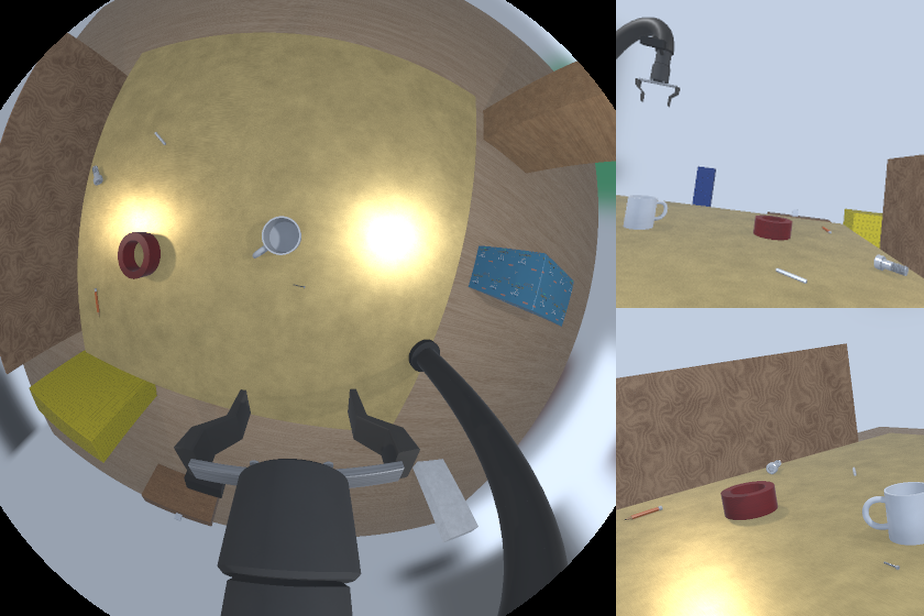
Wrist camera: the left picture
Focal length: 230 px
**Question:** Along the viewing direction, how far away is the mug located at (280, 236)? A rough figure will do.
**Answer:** It's about 0.46 m away.

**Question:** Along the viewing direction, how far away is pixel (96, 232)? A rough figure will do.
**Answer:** It's about 0.44 m away.

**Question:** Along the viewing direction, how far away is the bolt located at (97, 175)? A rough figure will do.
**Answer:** It's about 0.37 m away.

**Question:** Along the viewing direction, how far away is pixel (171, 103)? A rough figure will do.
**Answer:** It's about 0.35 m away.

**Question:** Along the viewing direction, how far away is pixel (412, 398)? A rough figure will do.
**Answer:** It's about 1.67 m away.

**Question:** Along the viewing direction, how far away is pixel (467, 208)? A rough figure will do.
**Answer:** It's about 0.44 m away.

